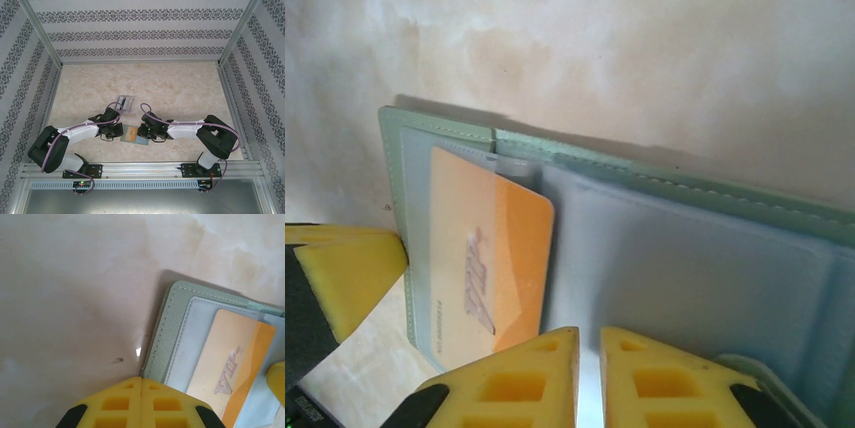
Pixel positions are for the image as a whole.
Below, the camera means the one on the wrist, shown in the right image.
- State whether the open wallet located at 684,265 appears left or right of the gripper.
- Pretty sure it's right.
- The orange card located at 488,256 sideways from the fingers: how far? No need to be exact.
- For the orange card located at 488,256: 3 cm left.
